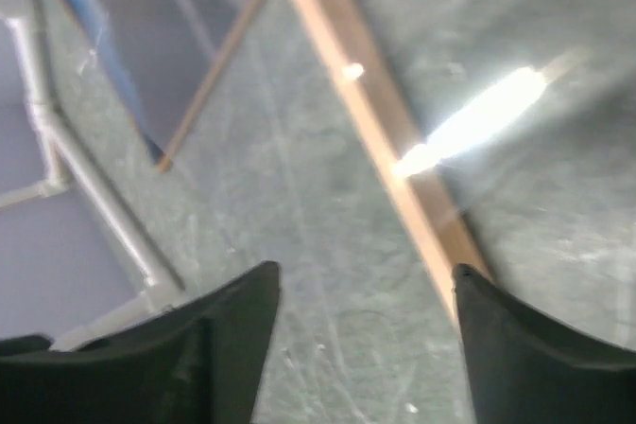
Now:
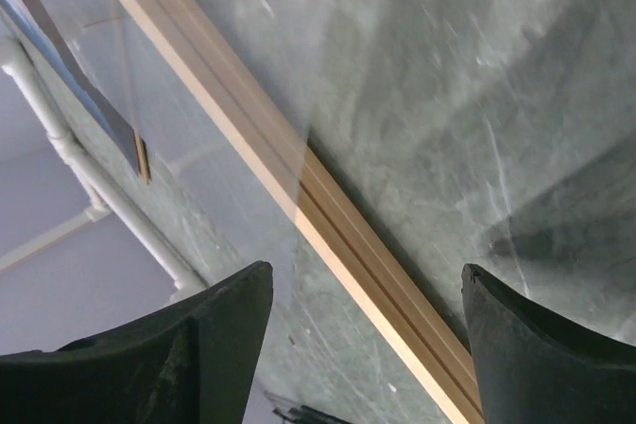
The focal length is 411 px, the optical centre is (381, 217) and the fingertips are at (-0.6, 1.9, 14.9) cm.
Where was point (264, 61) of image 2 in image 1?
[424, 105]
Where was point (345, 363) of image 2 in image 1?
[357, 382]
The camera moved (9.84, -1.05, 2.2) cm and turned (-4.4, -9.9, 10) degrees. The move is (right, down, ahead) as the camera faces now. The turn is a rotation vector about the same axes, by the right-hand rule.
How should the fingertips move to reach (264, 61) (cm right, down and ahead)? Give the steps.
Match in image 1: (424, 105)
Lens distortion: small
Without the rotation = (424, 105) rotated by (4.4, 9.9, -10) degrees = (475, 54)
Disparity in x = 475 - 264 = 211 px
Pixels from centre = 475 - 381 = 94 px
Depth = (focal length · move right - pixels from centre · move ahead) / disparity = (411 · 9.84 - 94 · 2.2) / 211 = (4044.24 - 206.8) / 211 = 3837.44 / 211 = 18.2 cm
Right of the camera = (x - centre x) · depth / focal length = (264 - 381) · 18.2 / 411 = -5.2 cm
Down from the camera = (y - centre y) · depth / focal length = (61 - 217) · 18.2 / 411 = -6.9 cm
Offset = (right, down, depth) - fingertips = (-5.2, -6.9, 18.2) - (-0.6, 1.9, 14.9) = (-4.6, -8.8, 3.3) cm
If I closed now, would that point be between the fingertips? no
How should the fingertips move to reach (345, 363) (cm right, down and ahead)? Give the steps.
Match in image 1: (357, 382)
Lens distortion: small
Without the rotation = (357, 382) rotated by (4.4, 9.9, -10) degrees = (454, 343)
Disparity in x = 454 - 345 = 109 px
Pixels from centre = 454 - 381 = 73 px
Depth = (focal length · move right - pixels from centre · move ahead) / disparity = (411 · 9.84 - 73 · 2.2) / 109 = (4044.24 - 160.6) / 109 = 3883.64 / 109 = 35.6 cm
Right of the camera = (x - centre x) · depth / focal length = (345 - 381) · 35.6 / 411 = -3.1 cm
Down from the camera = (y - centre y) · depth / focal length = (363 - 217) · 35.6 / 411 = 12.6 cm
Offset = (right, down, depth) - fingertips = (-3.1, 12.6, 35.6) - (-0.6, 1.9, 14.9) = (-2.5, 10.7, 20.7) cm
If I closed now, would that point be between the fingertips? no
